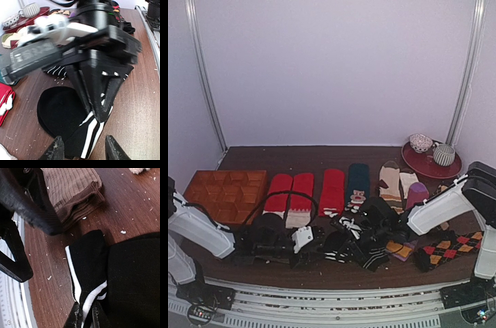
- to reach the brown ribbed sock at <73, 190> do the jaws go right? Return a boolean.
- false
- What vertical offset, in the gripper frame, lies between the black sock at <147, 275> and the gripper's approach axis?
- 3.4 centimeters up
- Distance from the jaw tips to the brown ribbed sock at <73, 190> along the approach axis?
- approx. 9.9 centimeters
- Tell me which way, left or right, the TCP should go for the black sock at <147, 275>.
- right
